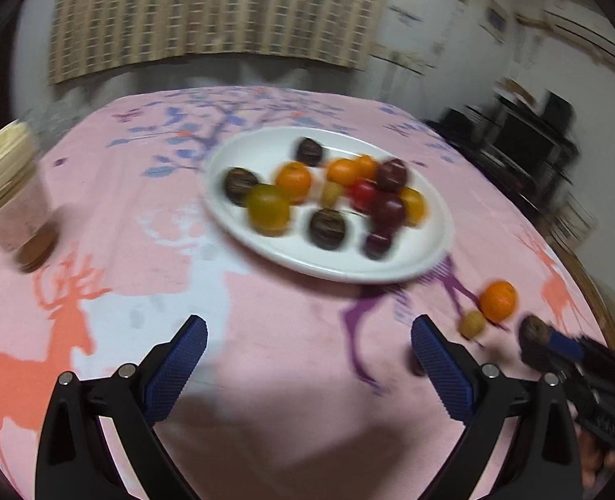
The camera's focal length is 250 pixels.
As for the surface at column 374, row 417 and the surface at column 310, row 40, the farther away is the surface at column 310, row 40.
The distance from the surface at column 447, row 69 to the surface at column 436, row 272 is 147 centimeters.
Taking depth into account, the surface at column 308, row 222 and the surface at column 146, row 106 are 49 centimeters apart.
